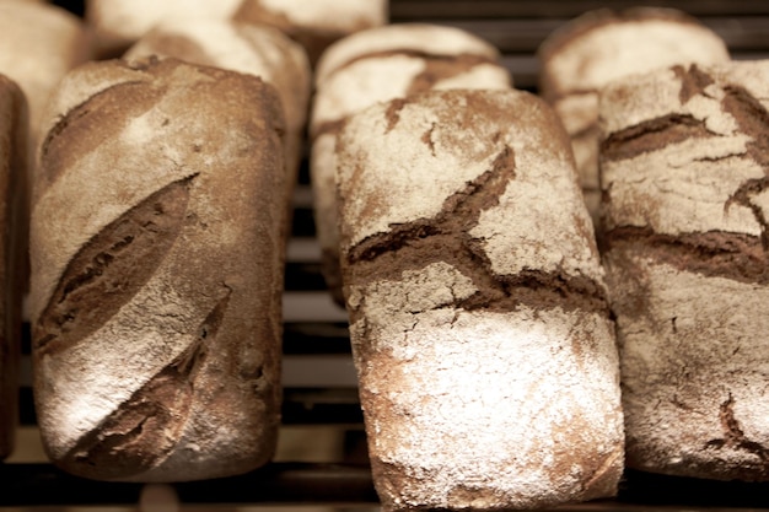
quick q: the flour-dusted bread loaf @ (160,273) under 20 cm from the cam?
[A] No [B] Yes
[A]
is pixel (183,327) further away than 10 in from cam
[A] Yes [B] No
[A]
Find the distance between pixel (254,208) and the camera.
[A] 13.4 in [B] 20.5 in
[B]
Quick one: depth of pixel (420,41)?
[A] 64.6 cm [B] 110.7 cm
[A]
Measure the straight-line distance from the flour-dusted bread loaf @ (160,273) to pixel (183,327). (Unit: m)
0.029 m.
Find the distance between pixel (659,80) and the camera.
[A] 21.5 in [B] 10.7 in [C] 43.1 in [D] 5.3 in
[A]
